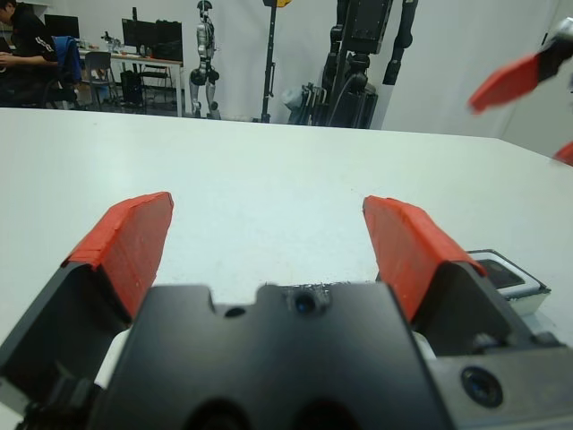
### distance camera the spot at pixel (356, 238)
The spot at pixel (356, 238) has a depth from the camera of 0.273 metres.

### How far does the spot at pixel (13, 253) lie from the point of view of this shot?
The spot at pixel (13, 253) lies at roughly 0.201 metres from the camera.

### Tell me how far into the scene the spot at pixel (543, 382) sits, measured from the camera.
The depth of the spot at pixel (543, 382) is 0.046 metres.

### How far away does the spot at pixel (348, 270) sit from the point where this was shot?
Looking through the camera, the spot at pixel (348, 270) is about 0.225 metres away.

